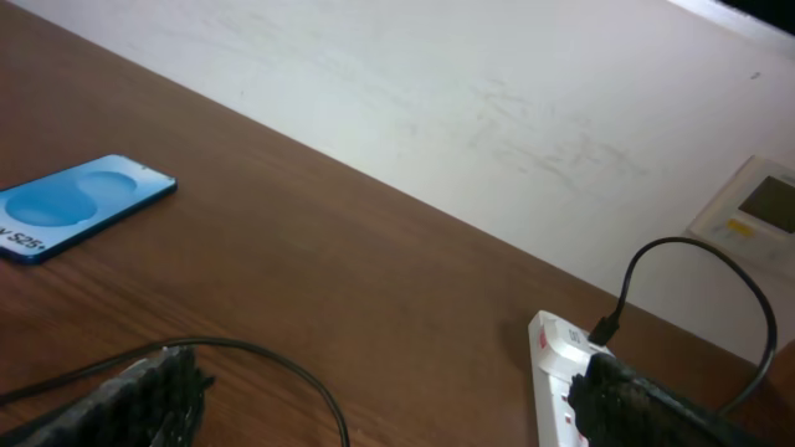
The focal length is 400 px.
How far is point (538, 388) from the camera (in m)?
0.36
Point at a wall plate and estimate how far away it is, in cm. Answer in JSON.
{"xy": [760, 211], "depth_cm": 52.9}
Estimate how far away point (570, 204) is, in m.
0.59
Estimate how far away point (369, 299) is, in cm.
39.0
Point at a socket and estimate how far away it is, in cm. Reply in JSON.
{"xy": [558, 374], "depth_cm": 35.5}
